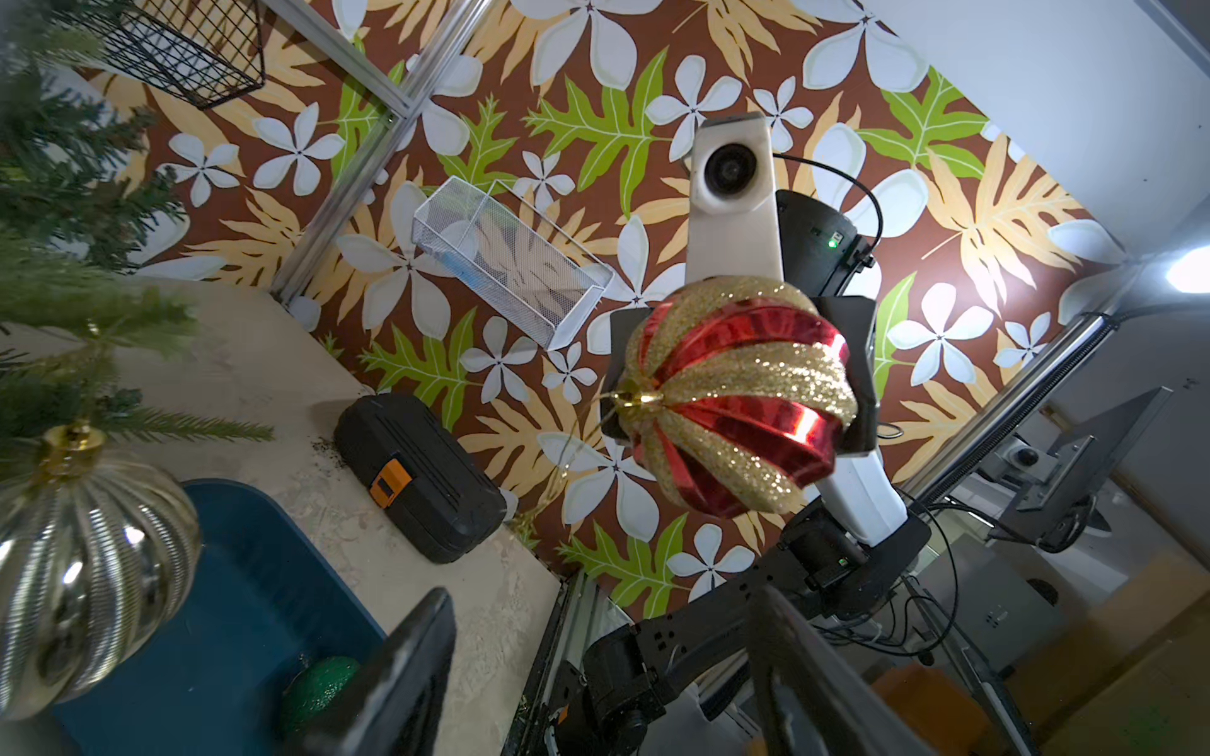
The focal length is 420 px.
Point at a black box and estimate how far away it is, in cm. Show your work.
Position in the image: (443, 502)
Opposite edges: (356, 402), (478, 542)
Span in pixels = sqrt((478 - 356)^2 + (542 - 402)^2) = 186 px
Actual span ≈ 24.4 cm
Depth = focal length * actual span / span in pixels = 420 * 24.4 / 186 = 55.1 cm
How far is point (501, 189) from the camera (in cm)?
73.2
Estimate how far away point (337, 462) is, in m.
0.561
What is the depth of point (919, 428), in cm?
67.2
